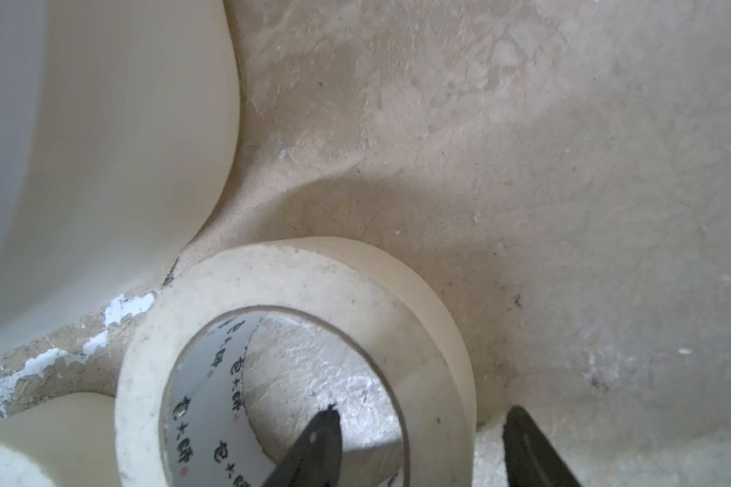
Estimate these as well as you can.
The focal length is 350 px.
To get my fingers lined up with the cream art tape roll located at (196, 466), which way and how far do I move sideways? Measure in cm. Left by 7.7 cm
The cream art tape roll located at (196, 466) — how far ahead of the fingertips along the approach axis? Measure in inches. 0.4 in
